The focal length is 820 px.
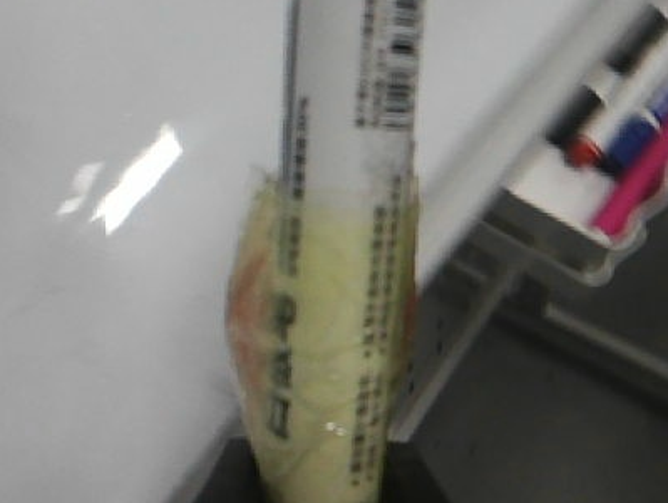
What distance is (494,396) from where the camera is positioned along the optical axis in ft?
3.612

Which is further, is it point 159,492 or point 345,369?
point 159,492

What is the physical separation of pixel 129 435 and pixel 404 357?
10.1 centimetres

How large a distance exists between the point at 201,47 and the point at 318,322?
0.117 meters

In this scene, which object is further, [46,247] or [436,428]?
[436,428]

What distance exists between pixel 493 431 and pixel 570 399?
110mm

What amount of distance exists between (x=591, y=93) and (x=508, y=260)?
9.8cm

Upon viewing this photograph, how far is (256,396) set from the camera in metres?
0.103

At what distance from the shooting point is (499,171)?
0.237 m

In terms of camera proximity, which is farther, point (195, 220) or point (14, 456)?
point (195, 220)

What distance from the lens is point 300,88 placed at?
9.1 cm

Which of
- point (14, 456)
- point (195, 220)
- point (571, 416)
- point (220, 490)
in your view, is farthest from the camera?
point (571, 416)

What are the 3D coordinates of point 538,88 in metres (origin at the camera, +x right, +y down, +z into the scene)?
(0.060, -0.048, 0.246)

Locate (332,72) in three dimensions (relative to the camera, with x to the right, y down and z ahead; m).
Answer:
(0.000, -0.019, 0.089)

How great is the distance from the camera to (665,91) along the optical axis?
1.431ft

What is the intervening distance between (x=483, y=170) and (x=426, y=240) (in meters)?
0.028

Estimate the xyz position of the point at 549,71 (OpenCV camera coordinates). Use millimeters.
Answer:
(64, -53, 249)

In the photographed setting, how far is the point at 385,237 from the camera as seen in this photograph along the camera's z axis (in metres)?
0.095

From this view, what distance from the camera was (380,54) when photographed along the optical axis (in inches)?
3.50

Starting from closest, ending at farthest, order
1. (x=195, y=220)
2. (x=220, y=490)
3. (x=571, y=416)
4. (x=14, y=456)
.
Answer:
(x=220, y=490), (x=14, y=456), (x=195, y=220), (x=571, y=416)

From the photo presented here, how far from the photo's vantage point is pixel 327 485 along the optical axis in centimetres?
10.0

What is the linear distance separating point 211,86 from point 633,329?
1.040 meters

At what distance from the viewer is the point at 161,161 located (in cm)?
18.9
